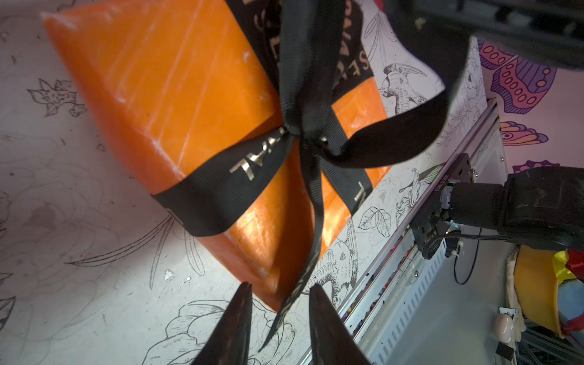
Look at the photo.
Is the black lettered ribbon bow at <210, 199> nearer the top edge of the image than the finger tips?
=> yes
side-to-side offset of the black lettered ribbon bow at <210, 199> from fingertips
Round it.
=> left by 3 centimeters
